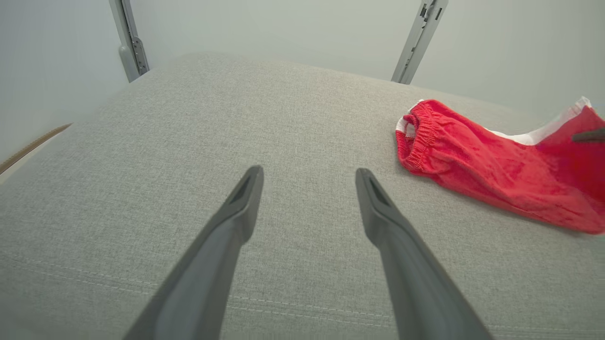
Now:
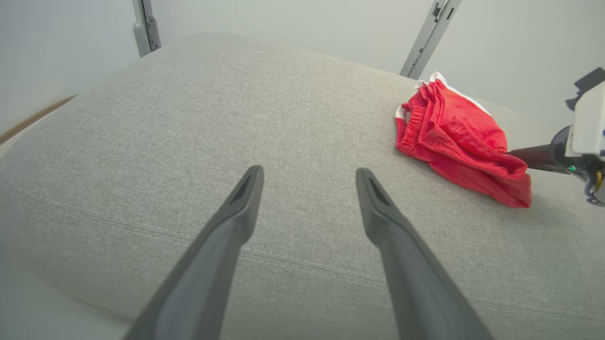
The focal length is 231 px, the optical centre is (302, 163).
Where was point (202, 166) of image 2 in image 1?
[190, 208]
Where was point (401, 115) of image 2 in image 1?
[401, 128]
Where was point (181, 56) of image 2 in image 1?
[165, 83]
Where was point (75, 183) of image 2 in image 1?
[56, 239]
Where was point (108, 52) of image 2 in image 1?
[94, 78]
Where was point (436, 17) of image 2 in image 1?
[424, 17]
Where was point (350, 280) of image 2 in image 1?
[358, 323]
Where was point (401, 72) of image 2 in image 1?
[393, 76]
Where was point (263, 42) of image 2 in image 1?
[250, 59]
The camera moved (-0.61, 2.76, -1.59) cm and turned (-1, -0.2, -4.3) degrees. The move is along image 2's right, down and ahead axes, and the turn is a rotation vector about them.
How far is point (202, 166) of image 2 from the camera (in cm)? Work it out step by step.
Same point in image 1: (190, 208)
Lens distortion: small
Without the rotation = (190, 208) rotated by (1, 0.2, 4.3) degrees = (188, 195)
Disparity in y = 195 - 166 = 29 px
Pixels from centre = 195 - 163 = 32 px
Depth = (focal length * move down - pixels from centre * move ahead) / disparity = (231 * 2.76 - 32 * (-1.59)) / 29 = (637.56 - (-50.88)) / 29 = 688.44 / 29 = 23.7 cm
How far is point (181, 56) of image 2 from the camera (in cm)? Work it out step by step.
Same point in image 1: (165, 83)
Lens distortion: small
Without the rotation = (165, 83) rotated by (1, 0.2, 4.3) degrees = (172, 69)
Disparity in y = 69 - 56 = 13 px
Pixels from centre = 69 - 163 = -94 px
Depth = (focal length * move down - pixels from centre * move ahead) / disparity = (231 * 2.76 - (-94) * (-1.59)) / 13 = (637.56 - 149.46) / 13 = 488.1 / 13 = 37.5 cm
